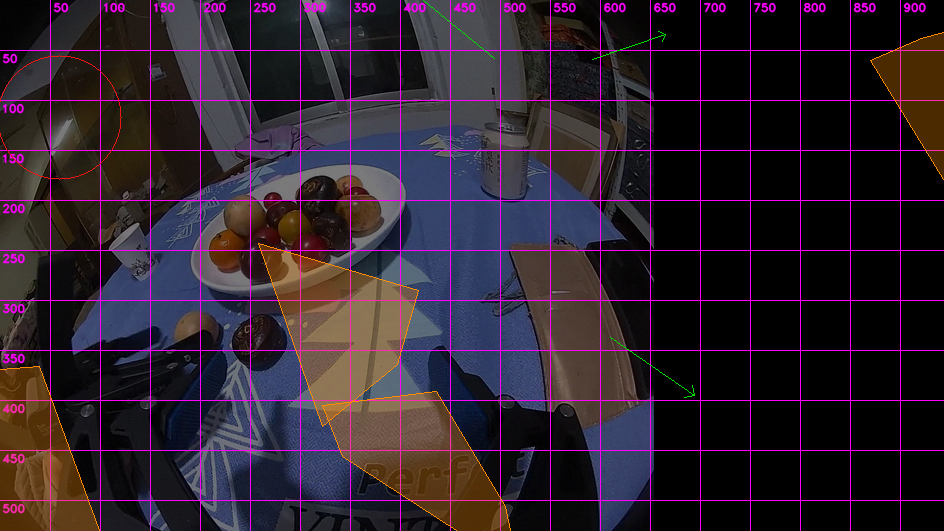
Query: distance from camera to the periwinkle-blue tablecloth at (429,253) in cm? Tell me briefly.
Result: Somewhere near 21.7 cm.
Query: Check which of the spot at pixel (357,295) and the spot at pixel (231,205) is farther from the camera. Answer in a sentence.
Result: It's the spot at pixel (231,205).
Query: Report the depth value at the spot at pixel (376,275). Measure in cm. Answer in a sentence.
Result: The camera is 21.7 cm from the spot at pixel (376,275).
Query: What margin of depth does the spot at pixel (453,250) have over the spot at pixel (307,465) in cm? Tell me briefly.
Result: by 9.3 cm
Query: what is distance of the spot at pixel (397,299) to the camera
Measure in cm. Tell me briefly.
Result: Depth: 19.3 cm.
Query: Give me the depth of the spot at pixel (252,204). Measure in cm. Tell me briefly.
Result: Roughly 24.4 cm from the viewpoint.
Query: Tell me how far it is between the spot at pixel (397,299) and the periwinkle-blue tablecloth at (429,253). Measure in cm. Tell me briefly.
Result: Just about 6.0 cm.
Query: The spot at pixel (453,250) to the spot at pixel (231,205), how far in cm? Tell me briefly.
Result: About 22.3 cm, straight-line.
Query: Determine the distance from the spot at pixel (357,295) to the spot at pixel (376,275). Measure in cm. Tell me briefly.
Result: Around 2.6 cm.
